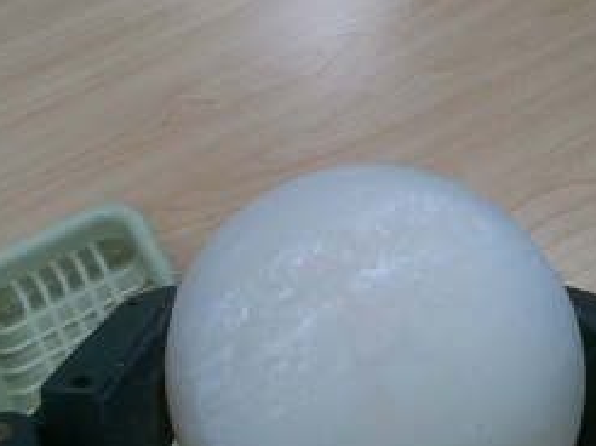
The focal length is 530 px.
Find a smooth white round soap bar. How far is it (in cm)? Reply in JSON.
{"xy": [376, 379], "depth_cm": 6.7}
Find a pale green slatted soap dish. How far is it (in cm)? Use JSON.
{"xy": [30, 296], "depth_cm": 22.1}
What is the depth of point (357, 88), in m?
0.293
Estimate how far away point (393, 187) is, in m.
0.079
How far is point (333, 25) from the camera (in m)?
0.318
